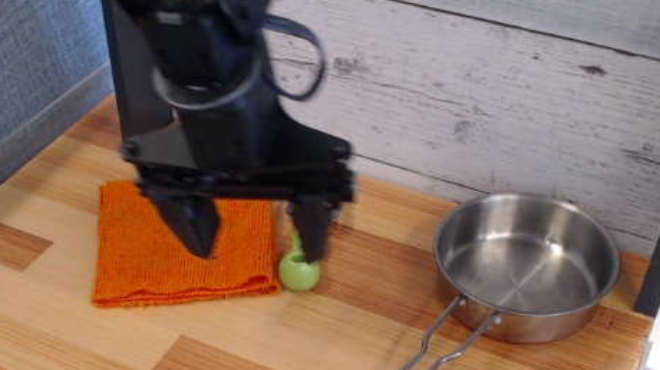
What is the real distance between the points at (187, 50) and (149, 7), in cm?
1.9
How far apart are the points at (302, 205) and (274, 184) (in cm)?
1.7
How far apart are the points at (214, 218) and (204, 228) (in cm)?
1.5
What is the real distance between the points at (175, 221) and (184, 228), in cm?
0.6
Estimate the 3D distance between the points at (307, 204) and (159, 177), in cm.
6.9
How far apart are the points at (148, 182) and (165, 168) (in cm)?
1.3
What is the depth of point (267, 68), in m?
0.367
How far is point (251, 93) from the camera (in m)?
0.347
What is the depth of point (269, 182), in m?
0.381
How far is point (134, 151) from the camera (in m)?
0.378
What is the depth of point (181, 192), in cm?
38.6
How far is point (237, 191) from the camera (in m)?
0.388
